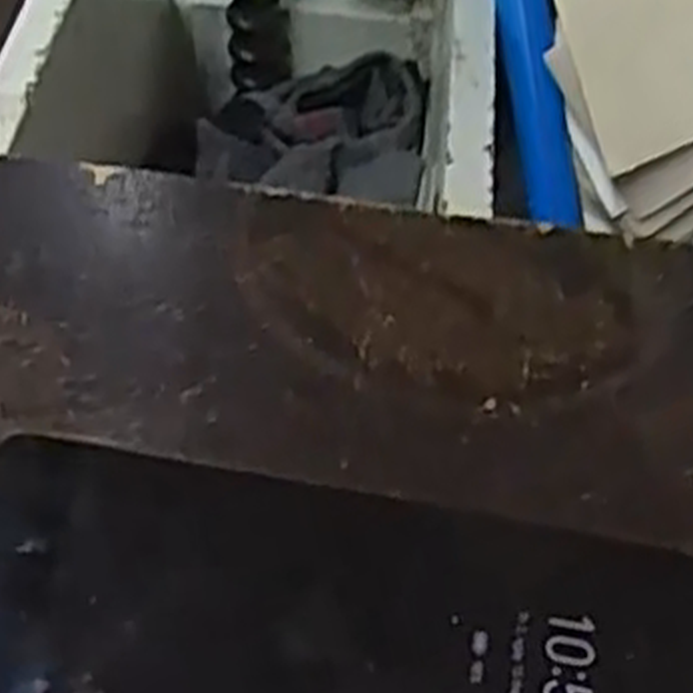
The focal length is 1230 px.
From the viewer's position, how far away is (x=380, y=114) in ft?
2.010

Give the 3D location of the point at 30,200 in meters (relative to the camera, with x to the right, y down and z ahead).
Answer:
(-0.087, -0.040, 0.344)

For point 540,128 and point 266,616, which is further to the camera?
point 540,128

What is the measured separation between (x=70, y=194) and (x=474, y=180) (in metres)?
0.135

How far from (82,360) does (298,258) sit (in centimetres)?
6.6

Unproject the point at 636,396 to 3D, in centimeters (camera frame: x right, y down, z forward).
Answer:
(7.2, 1.3, 31.1)

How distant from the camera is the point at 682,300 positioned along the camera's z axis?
0.340 metres

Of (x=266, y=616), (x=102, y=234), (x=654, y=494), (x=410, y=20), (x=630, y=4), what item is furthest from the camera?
(x=410, y=20)

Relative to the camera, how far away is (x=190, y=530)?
0.258 m

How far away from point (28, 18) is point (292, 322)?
0.166m

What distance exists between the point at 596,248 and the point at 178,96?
359 millimetres

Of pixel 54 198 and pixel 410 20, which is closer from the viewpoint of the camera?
pixel 54 198

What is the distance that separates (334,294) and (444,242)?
0.038m

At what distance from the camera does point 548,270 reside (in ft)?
1.118

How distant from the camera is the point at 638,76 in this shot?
46.5 centimetres

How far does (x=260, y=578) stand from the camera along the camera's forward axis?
25.1 centimetres

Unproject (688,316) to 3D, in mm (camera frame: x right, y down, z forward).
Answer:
(90, -7, 335)

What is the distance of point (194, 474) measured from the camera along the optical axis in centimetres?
27.1

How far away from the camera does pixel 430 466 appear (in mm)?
286

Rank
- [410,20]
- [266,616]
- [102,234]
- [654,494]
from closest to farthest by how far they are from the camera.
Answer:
[266,616]
[654,494]
[102,234]
[410,20]

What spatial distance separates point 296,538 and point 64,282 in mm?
108

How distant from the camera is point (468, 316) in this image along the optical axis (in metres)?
0.321

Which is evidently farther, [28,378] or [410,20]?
[410,20]
